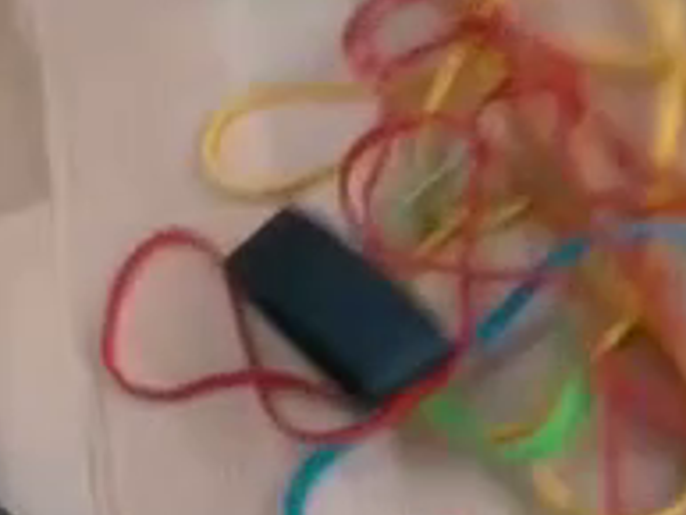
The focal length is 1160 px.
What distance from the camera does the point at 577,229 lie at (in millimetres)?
244

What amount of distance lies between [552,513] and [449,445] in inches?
0.90

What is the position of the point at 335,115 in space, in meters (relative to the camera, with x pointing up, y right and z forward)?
(0.032, -0.003, 0.272)

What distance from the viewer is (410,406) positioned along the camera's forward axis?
233mm

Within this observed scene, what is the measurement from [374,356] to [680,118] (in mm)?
81

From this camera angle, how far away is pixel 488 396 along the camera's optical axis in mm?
234

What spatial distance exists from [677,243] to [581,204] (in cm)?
1.9

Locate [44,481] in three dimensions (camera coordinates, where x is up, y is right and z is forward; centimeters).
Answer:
(-5.0, -6.6, 24.7)

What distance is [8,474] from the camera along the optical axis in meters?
0.25

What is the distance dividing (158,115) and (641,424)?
5.25 inches

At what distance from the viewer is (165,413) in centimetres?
24.8

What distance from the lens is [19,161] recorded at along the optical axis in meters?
0.29

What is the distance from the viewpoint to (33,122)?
29.4cm

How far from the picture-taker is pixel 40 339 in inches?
10.39

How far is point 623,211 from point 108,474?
0.386ft

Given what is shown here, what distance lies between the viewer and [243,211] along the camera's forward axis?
267 mm

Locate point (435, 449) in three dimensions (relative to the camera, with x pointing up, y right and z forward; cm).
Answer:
(-3.8, 1.7, 23.1)

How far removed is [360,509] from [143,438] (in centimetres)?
5.0
